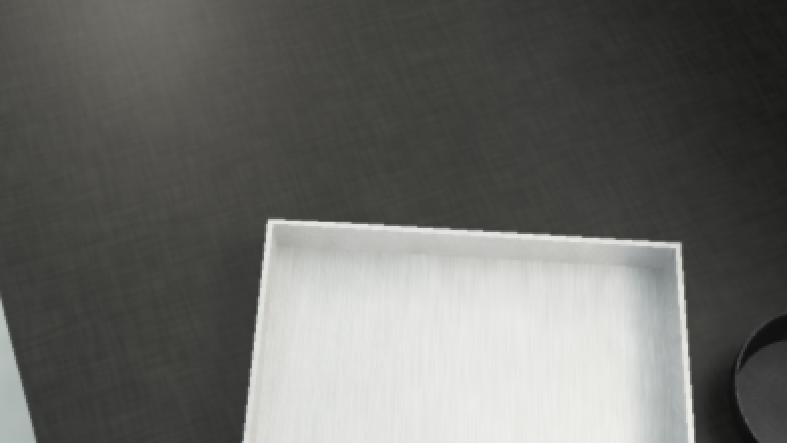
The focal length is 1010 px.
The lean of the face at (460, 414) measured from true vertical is 90 degrees.
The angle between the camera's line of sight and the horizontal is 62 degrees.
